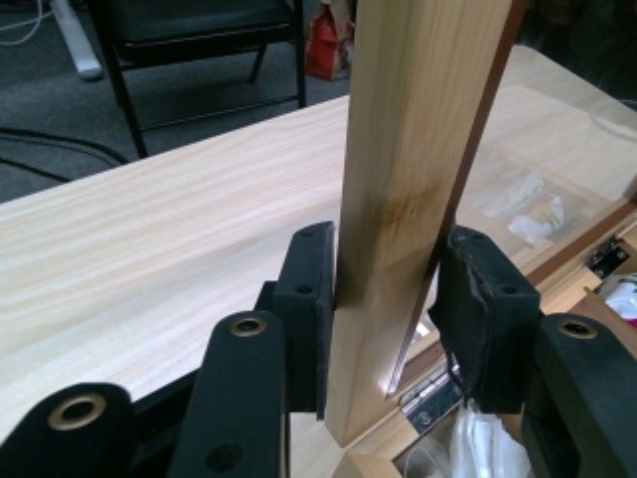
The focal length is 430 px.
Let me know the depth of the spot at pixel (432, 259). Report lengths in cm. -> The camera is 10.1 cm from the spot at pixel (432, 259).
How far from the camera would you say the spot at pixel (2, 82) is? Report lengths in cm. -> It's roughly 140.3 cm from the lens.
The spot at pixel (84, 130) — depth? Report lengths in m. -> About 1.302 m from the camera.
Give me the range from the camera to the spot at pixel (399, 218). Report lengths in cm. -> Roughly 8.2 cm.
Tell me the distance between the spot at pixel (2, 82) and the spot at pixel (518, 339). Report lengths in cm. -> Roughly 174.4 cm in a straight line.
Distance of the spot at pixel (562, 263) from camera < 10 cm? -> no
